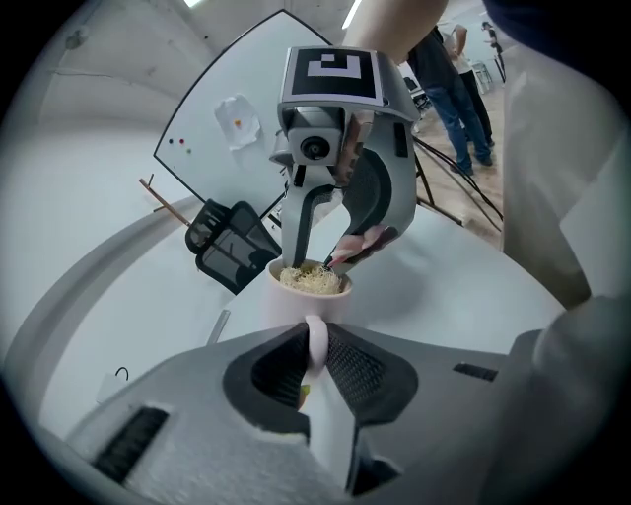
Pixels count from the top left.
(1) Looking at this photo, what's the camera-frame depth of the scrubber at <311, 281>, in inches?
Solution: About 4.7 in.
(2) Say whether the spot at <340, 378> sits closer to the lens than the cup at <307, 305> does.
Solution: Yes.
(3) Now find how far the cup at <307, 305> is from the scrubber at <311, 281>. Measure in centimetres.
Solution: About 1.9 cm.
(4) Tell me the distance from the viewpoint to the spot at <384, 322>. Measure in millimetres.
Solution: About 139 mm.
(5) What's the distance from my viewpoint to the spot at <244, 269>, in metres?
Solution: About 0.840 m.
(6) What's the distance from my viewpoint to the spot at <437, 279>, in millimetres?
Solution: About 125 mm.
